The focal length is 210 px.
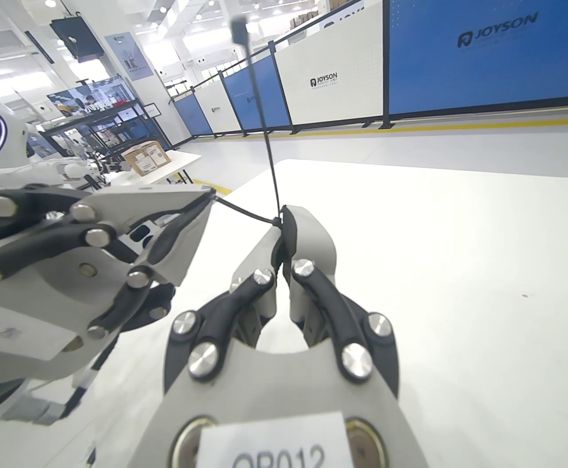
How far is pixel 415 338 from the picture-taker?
7.38 inches

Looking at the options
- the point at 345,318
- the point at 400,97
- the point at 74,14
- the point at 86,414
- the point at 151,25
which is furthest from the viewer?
the point at 151,25

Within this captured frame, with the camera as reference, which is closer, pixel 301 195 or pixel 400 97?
pixel 301 195

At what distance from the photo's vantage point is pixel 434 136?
1.669 metres

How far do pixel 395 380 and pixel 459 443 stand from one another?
154 millimetres

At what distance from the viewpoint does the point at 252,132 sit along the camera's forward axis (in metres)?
3.578

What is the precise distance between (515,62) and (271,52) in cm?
229.3

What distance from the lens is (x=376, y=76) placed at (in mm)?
1960

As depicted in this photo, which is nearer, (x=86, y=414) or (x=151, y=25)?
(x=86, y=414)

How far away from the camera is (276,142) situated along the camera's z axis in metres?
2.764

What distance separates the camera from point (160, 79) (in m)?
4.279

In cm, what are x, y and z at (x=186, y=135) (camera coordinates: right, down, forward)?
(-249.0, -219.1, 491.2)

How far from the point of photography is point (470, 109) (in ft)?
5.552

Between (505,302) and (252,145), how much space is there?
3.145 metres

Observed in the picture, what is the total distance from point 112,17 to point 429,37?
17.082 ft

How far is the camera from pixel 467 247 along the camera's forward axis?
23.8 centimetres

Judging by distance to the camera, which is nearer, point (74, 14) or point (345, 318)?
point (345, 318)

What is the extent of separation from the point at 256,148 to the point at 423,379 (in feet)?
9.693

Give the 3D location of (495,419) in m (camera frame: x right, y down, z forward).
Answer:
(0.146, 0.138, 0.139)

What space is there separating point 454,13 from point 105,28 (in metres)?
5.323

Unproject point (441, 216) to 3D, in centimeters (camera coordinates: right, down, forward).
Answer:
(22.0, -1.1, 28.6)

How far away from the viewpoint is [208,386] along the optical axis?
56 millimetres

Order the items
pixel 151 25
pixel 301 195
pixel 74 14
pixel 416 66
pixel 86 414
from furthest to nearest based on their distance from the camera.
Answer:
pixel 151 25
pixel 74 14
pixel 416 66
pixel 301 195
pixel 86 414
